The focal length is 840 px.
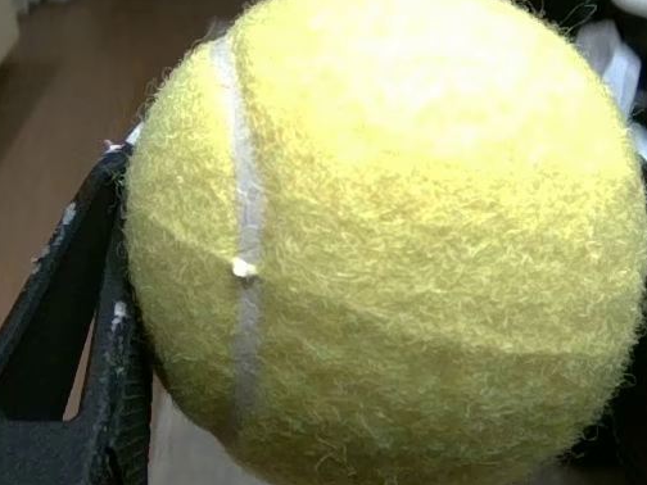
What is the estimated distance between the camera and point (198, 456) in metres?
0.998

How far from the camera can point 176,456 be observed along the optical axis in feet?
3.274

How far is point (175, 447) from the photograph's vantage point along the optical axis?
1.008 m

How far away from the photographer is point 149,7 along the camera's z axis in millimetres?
2103

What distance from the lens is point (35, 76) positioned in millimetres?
1800

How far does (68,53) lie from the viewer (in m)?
1.883

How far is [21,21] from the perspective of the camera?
203.7 centimetres

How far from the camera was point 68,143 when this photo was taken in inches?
61.77
